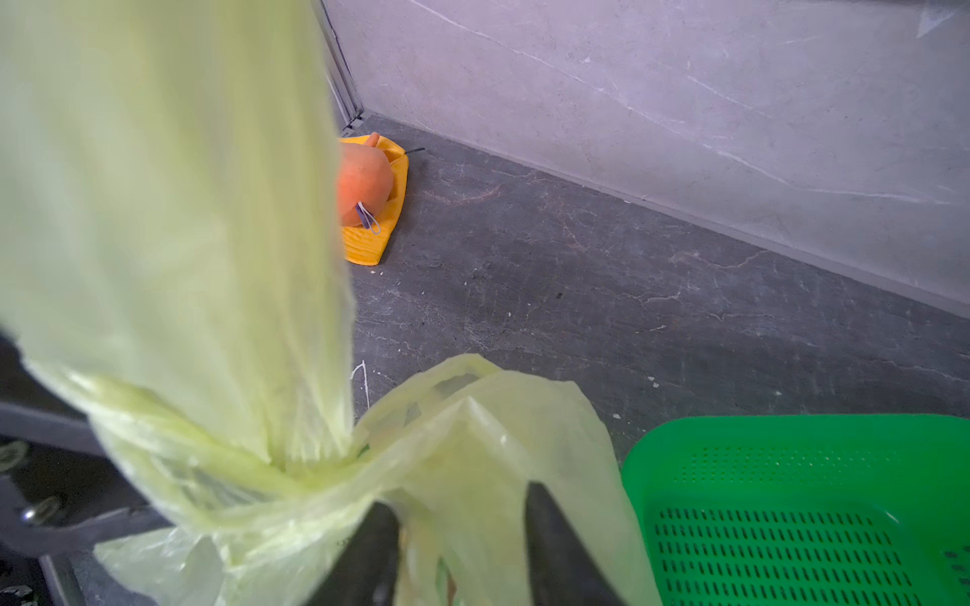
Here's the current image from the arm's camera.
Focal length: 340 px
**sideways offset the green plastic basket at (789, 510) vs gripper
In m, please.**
0.261 m to the right or so.

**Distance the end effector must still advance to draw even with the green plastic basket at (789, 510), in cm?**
Approximately 11.6 cm.

